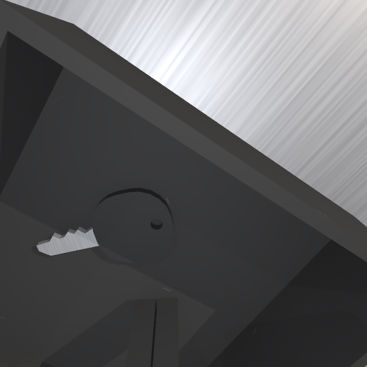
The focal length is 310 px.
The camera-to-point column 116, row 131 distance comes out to 8.9cm.
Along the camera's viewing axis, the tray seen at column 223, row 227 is 10.2cm out.
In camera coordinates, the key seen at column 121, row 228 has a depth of 9.8cm.
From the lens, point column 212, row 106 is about 9.0cm away.
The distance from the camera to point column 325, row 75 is 8.8cm.
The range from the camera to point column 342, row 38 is 8.4cm.
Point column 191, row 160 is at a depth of 9.3cm.
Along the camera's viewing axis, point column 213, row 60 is 8.5cm out.
